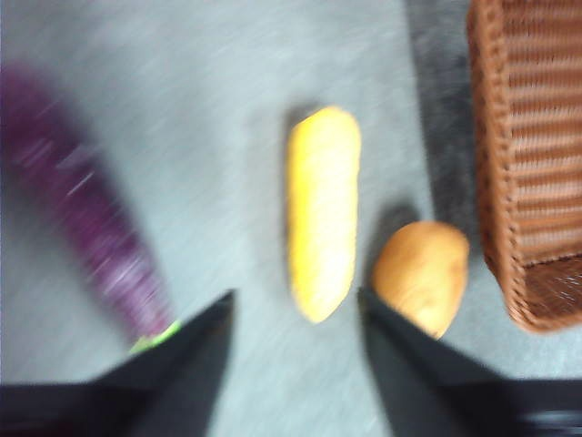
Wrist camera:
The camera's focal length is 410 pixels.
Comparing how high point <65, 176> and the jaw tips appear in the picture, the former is higher.
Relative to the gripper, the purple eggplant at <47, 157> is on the left.
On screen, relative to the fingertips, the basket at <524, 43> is higher.
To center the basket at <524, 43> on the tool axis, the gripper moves 21.5 cm right and 9.0 cm up.
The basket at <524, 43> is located 39.0 cm from the end effector's fingertips.
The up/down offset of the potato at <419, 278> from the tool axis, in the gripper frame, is 6.4 cm down.
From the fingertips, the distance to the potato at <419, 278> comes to 17.1 cm.
